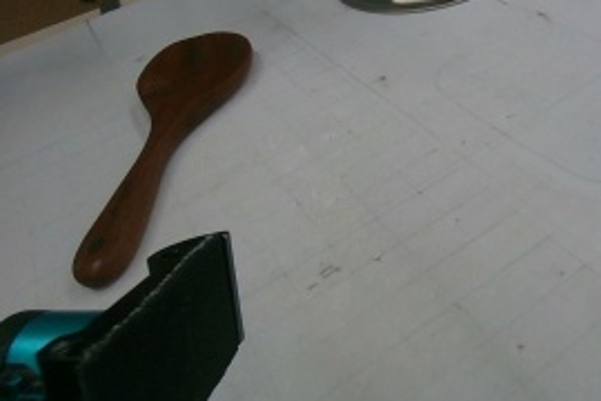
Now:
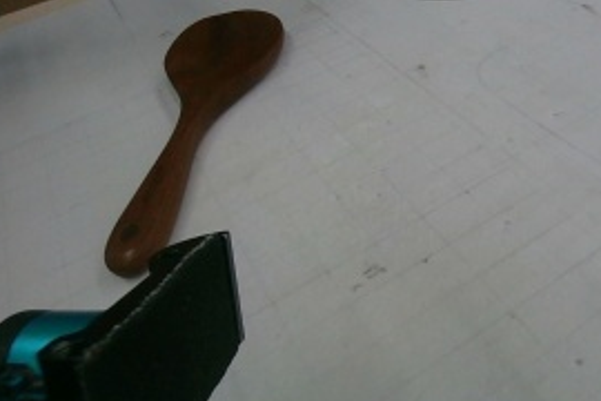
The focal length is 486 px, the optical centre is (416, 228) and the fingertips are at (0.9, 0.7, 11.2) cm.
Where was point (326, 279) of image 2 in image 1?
[283, 281]
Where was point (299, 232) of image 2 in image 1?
[260, 238]
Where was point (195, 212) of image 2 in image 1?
[163, 223]
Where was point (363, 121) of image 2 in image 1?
[326, 131]
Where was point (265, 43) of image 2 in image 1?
[234, 62]
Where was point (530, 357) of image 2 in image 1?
[474, 344]
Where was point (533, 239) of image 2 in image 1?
[481, 234]
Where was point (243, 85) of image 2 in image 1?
[211, 103]
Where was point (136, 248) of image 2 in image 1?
[103, 259]
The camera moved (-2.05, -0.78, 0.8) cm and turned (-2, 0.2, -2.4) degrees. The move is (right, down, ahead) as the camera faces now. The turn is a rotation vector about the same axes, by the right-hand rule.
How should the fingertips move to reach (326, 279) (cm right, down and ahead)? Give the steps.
Match in image 1: (283, 281)
Lens distortion: small
With the camera's turn undone = (283, 281) rotated by (2, -0.2, 2.4) degrees = (280, 258)
Disparity in x = 280 − 326 = -46 px
Pixels from centre = 280 − 416 = -136 px
Depth = (focal length × move right − pixels from centre × move ahead) / disparity = (486 × (-2.05) − (-136) × 0.8) / (-46) = (-996.3 − (-108.8)) / (-46) = -887.5 / (-46) = 19.3 cm
Right of the camera = (x − centre x) × depth / focal length = (326 − 416) × 19.3 / 486 = -3.6 cm
Down from the camera = (y − centre y) × depth / focal length = (279 − 228) × 19.3 / 486 = 2.0 cm
Offset = (right, down, depth) − fingertips = (-3.6, 2.0, 19.3) − (0.9, 0.7, 11.2) = (-4.5, 1.3, 8.1) cm
Would closing now pinch that exact spot? no
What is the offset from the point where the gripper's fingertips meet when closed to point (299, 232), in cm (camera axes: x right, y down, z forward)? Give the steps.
Match in image 1: (260, 238)
Lens distortion: small
With the camera's turn undone = (260, 238) rotated by (2, -0.2, 2.4) degrees = (258, 214)
Disparity in x = 258 − 299 = -41 px
Pixels from centre = 258 − 416 = -158 px
Depth = (focal length × move right − pixels from centre × move ahead) / disparity = (486 × (-2.05) − (-158) × 0.8) / (-41) = (-996.3 − (-126.4)) / (-41) = -869.9 / (-41) = 21.2 cm
Right of the camera = (x − centre x) × depth / focal length = (299 − 416) × 21.2 / 486 = -5.1 cm
Down from the camera = (y − centre y) × depth / focal length = (232 − 228) × 21.2 / 486 = 0.2 cm
Offset = (right, down, depth) − fingertips = (-5.1, 0.2, 21.2) − (0.9, 0.7, 11.2) = (-6.0, -0.5, 10.0) cm
Would closing now pinch that exact spot? no
